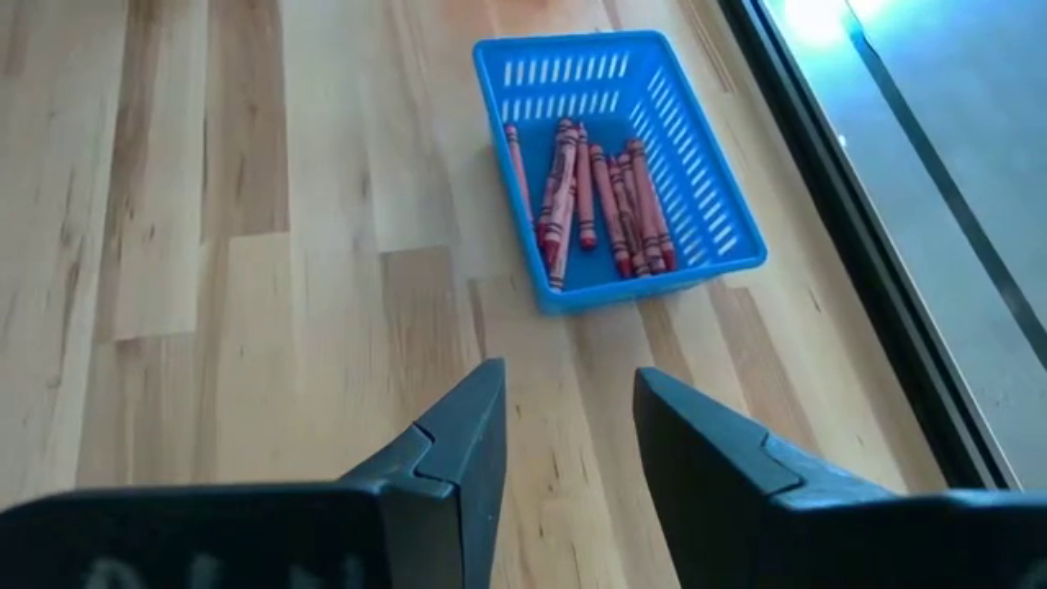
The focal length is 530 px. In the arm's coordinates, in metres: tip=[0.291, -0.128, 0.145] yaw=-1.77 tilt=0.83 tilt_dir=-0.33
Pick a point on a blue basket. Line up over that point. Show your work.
Blue basket: pixel (718, 172)
Spot straight below the gripper: (507, 482)
Gap right in the picture: about 0.098 m
Gap up in the picture: about 0.146 m
Picture right, in the arm's axes = (cos(yaw), sin(yaw)) = (cos(-1.77), sin(-1.77)) = (-0.198, -0.980)
Picture up, in the arm's axes = (-sin(yaw), cos(yaw)) = (0.980, -0.198)
Move = gap right * picture right + gap up * picture up = 0.098 * (-0.198, -0.980) + 0.146 * (0.980, -0.198) = (0.124, -0.125) m
Target = tip + move = (0.291, -0.128) + (0.124, -0.125) = (0.415, -0.253) m
Distance to move = sqrt(0.124^2 + (-0.125)^2) = 0.176 m
Lined up before the move (within 0.02 m)? 0.176 >= 0.02, so no
